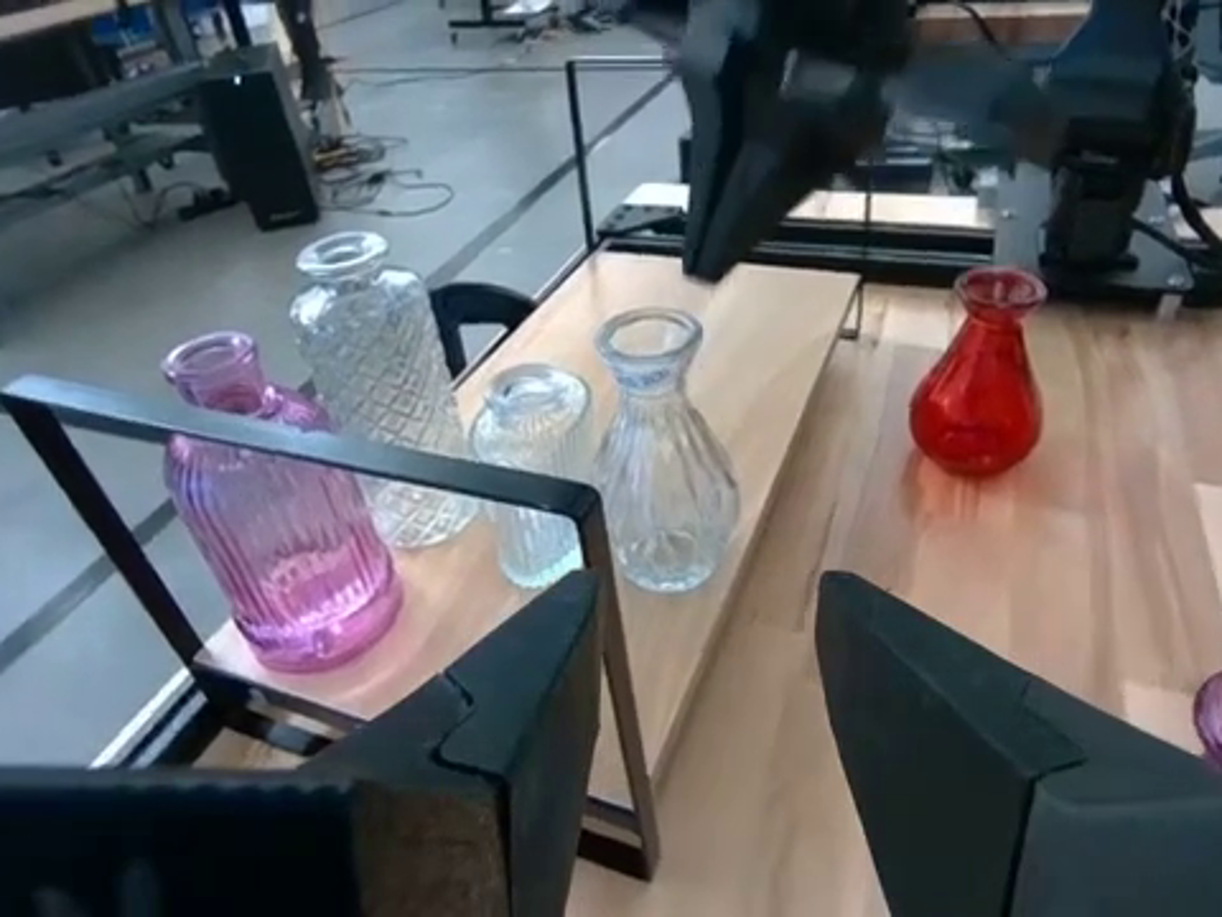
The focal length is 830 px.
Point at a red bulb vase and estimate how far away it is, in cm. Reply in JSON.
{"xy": [978, 383], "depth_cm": 42.7}
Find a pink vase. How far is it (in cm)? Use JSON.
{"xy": [286, 520], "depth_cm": 29.3}
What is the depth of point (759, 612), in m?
0.388
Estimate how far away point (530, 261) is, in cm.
281.1
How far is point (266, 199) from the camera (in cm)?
329.7
